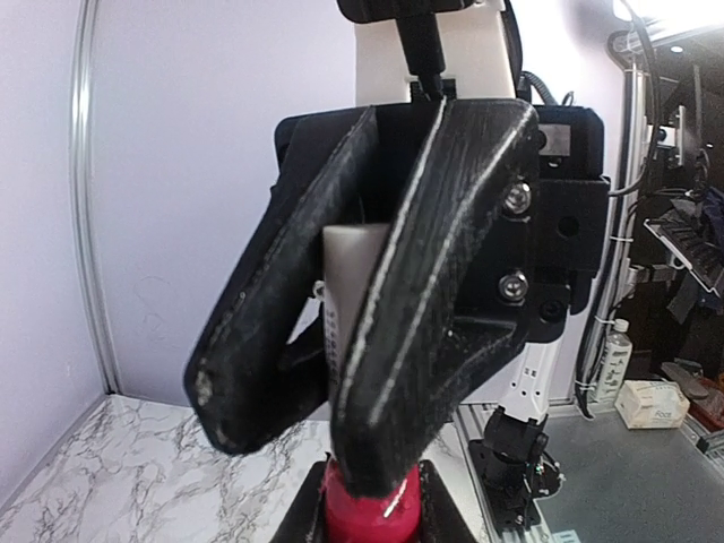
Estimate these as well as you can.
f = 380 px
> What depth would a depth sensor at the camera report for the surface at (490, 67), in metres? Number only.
0.098
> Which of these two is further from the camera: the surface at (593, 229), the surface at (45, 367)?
surface at (45, 367)
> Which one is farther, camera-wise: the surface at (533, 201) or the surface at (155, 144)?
surface at (155, 144)
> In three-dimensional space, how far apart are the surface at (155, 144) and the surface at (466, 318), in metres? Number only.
0.670
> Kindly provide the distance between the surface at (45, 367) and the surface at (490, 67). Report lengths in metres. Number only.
0.763
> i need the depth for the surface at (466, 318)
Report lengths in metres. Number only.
0.091
